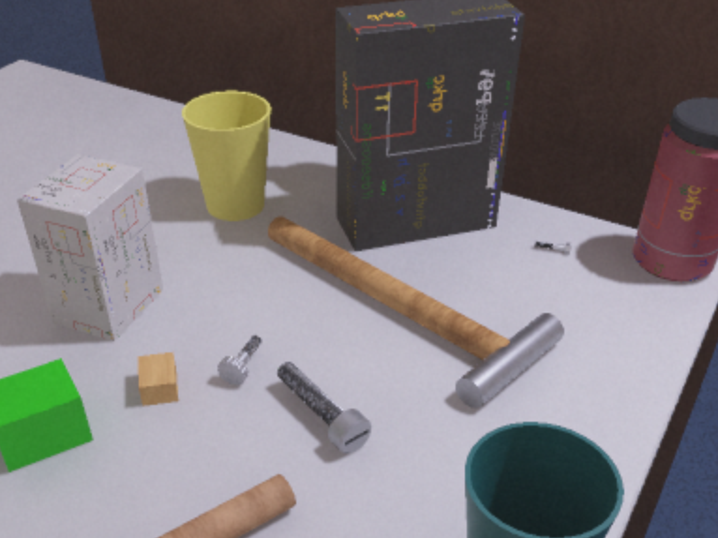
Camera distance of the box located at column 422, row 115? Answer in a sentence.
Along the camera's viewing axis, the box located at column 422, row 115 is 767 millimeters out.
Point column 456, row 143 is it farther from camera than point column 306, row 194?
nope
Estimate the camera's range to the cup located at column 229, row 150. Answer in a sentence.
The distance between the lens and the cup located at column 229, row 150 is 816 millimeters.
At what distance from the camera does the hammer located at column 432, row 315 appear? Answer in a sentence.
The depth of the hammer located at column 432, row 315 is 716 millimeters.
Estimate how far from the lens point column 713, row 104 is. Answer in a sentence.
Point column 713, row 104 lies at roughly 750 millimeters from the camera.
